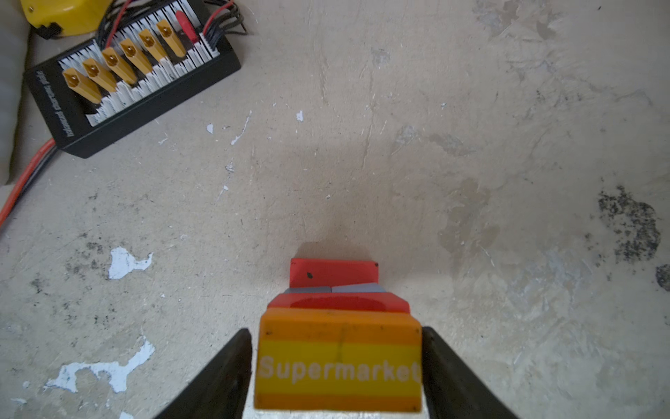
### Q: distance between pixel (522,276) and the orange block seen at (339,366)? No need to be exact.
It's about 170 mm.

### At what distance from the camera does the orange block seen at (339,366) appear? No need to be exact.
I'd estimate 81 mm.

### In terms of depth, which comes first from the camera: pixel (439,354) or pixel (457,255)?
pixel (439,354)

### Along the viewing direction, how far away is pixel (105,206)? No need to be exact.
Approximately 175 mm.

